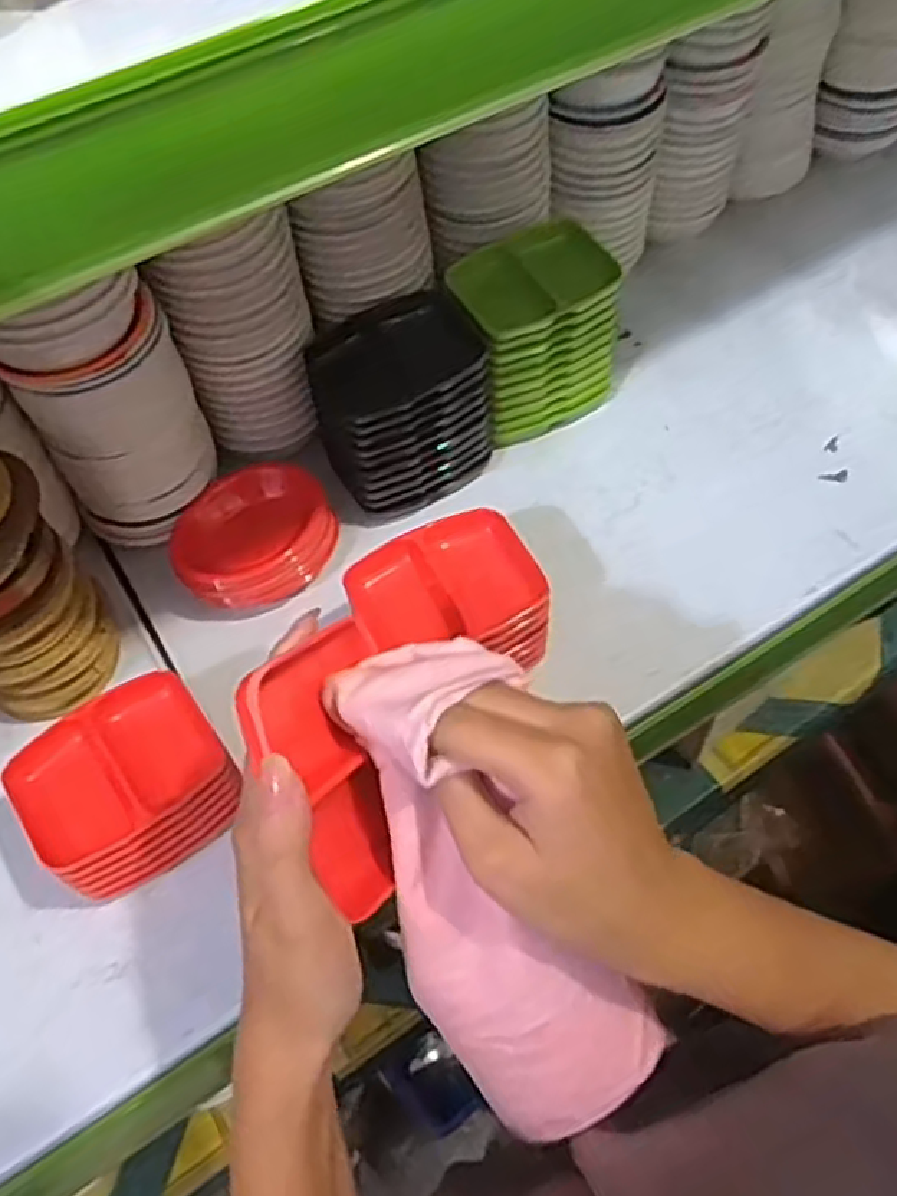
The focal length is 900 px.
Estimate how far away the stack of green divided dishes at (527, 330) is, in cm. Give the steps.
Edge pixels: (518, 231), (578, 419)
True span ≈ 13.1 cm
Span in the image = sqrt((578 - 518)^2 + (419 - 231)^2) = 197 px
Depth = focal length * true span / span in the image = 900 * 13.1 / 197 = 59.8 cm
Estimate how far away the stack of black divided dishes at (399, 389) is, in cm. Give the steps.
Edge pixels: (374, 305), (445, 496)
True span ≈ 13.0 cm
Span in the image = sqrt((445 - 374)^2 + (496 - 305)^2) = 204 px
Depth = focal length * true span / span in the image = 900 * 13.0 / 204 = 57.4 cm
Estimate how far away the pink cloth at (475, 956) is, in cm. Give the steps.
Edge pixels: (395, 649), (584, 1130)
True span ≈ 19.4 cm
Span in the image = sqrt((584 - 395)^2 + (1130 - 649)^2) = 517 px
Depth = focal length * true span / span in the image = 900 * 19.4 / 517 = 33.8 cm
